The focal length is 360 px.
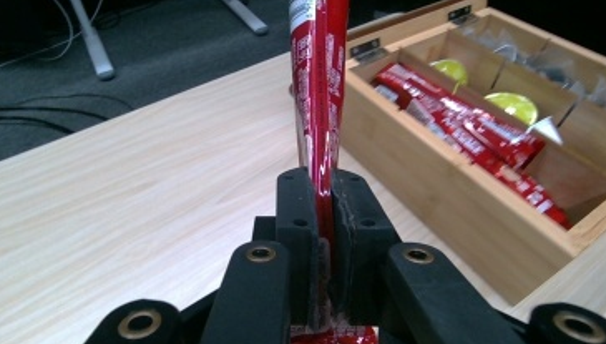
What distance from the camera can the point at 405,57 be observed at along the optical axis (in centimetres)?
35.7

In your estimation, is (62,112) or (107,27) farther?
(107,27)

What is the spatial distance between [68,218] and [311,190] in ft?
0.962

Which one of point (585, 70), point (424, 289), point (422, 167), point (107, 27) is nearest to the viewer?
point (424, 289)

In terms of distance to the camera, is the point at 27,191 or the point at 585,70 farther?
the point at 585,70

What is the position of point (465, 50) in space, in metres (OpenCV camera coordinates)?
(0.168, -0.125, 0.381)

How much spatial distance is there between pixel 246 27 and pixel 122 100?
2.560ft

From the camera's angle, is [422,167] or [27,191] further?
[27,191]

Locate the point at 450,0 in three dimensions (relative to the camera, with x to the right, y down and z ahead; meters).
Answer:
(0.161, -0.187, 0.404)

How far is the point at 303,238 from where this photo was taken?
0.077 metres

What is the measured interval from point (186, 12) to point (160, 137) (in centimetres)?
189.3

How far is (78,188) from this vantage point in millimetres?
324

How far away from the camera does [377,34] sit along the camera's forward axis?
354 millimetres

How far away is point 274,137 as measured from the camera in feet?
1.237

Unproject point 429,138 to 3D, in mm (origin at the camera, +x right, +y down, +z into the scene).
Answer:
(93, -24, 271)

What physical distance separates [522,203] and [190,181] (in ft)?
0.868

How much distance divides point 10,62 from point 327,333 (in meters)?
2.121

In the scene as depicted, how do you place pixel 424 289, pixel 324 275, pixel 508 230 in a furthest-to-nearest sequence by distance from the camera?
pixel 508 230 > pixel 324 275 > pixel 424 289

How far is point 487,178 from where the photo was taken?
0.247 metres

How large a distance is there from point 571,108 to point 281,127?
0.264 metres

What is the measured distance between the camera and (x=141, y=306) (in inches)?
2.35

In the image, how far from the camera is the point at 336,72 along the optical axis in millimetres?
117

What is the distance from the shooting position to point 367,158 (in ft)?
1.115
